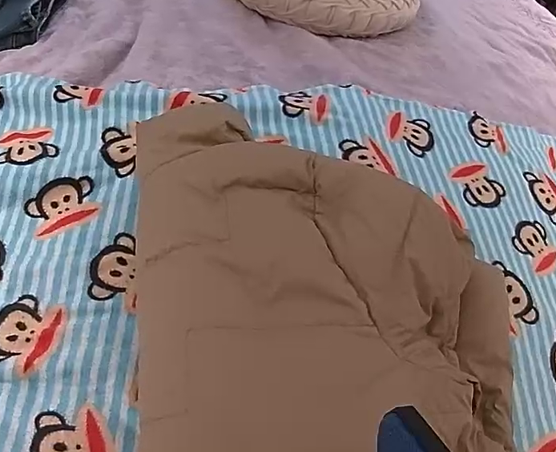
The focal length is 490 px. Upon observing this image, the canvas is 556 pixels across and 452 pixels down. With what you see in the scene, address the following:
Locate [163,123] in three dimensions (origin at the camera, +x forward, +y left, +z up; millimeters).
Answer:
(463, 108, 100)

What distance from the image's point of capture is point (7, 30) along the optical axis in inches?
26.64

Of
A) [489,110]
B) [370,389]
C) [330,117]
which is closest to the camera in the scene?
[370,389]

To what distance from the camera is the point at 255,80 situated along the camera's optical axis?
68.5cm

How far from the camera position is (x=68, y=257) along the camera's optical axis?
1.462ft

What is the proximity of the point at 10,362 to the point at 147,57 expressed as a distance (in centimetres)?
49.3

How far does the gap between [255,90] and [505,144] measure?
1.257 feet

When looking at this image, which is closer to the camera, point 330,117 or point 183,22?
point 330,117

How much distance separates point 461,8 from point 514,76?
0.277m

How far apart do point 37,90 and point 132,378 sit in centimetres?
38.7

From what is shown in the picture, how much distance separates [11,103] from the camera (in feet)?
1.809

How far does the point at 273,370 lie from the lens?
0.308m

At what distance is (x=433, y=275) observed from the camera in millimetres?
367

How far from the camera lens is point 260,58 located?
2.384ft

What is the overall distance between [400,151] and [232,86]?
24.5 cm

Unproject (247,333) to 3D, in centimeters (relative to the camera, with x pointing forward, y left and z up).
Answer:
(32.3, 1.9, -7.1)

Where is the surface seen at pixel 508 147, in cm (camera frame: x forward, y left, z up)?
(69.0, -35.4, 12.2)

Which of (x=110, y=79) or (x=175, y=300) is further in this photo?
(x=110, y=79)

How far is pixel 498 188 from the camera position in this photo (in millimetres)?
627

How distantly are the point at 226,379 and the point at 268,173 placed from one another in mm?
175

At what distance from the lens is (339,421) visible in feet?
0.954

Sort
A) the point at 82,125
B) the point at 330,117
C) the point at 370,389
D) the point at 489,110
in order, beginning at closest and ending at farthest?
the point at 370,389 < the point at 82,125 < the point at 330,117 < the point at 489,110

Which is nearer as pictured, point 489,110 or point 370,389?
point 370,389
